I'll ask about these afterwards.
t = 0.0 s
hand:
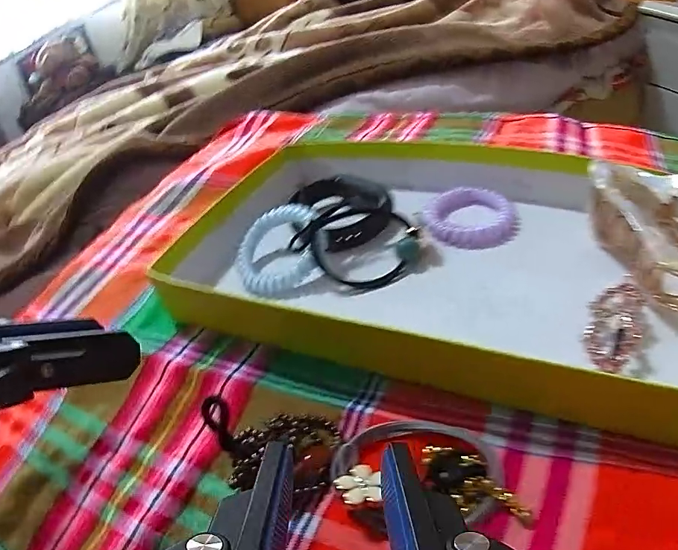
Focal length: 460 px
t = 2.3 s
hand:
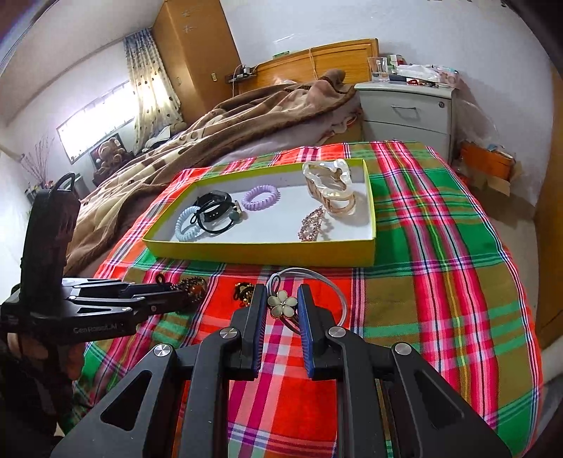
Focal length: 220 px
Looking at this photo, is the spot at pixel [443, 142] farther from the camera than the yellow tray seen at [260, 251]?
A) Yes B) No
A
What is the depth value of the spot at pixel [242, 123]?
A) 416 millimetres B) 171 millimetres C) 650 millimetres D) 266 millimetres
C
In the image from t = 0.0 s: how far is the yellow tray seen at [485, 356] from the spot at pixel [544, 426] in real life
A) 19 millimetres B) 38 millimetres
B
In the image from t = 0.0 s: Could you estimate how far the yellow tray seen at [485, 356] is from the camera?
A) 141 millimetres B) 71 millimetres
A
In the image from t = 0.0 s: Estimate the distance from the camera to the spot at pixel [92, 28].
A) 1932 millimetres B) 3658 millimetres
A
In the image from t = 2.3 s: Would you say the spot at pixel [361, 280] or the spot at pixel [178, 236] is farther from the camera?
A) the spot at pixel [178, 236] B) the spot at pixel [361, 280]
A
